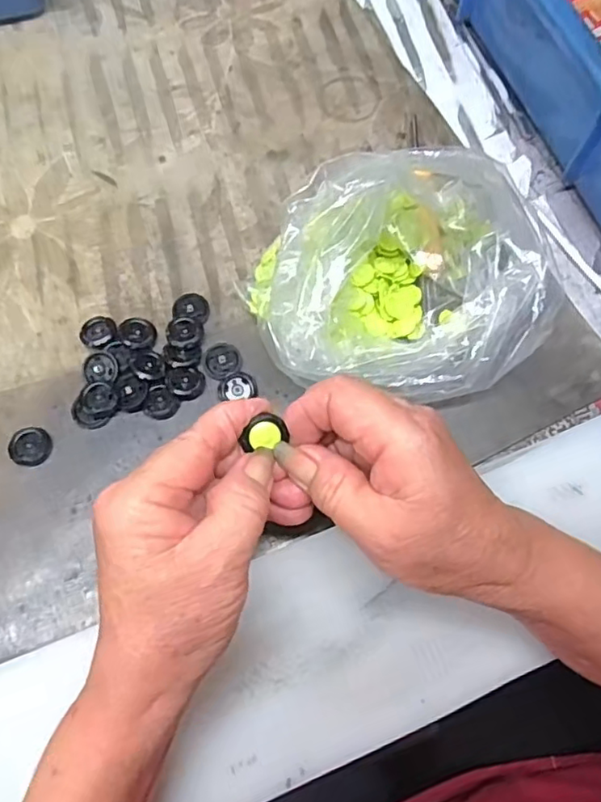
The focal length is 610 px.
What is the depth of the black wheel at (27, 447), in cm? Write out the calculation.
Edge pixels: (7, 447), (52, 447)
True size ≈ 2.3 cm
Apparent size = 52 - 7 = 45 px
Distance = focal length · true size / apparent size = 610 · 2.3 / 45 = 31.2 cm
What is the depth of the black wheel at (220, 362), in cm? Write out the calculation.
Edge pixels: (204, 362), (242, 362)
True size ≈ 2.1 cm
Apparent size = 242 - 204 = 38 px
Distance = focal length · true size / apparent size = 610 · 2.1 / 38 = 33.7 cm
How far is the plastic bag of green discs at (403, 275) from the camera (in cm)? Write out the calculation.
Edge pixels: (243, 291), (563, 291)
True size ≈ 15.8 cm
Apparent size = 563 - 243 = 320 px
Distance = focal length · true size / apparent size = 610 · 15.8 / 320 = 30.1 cm
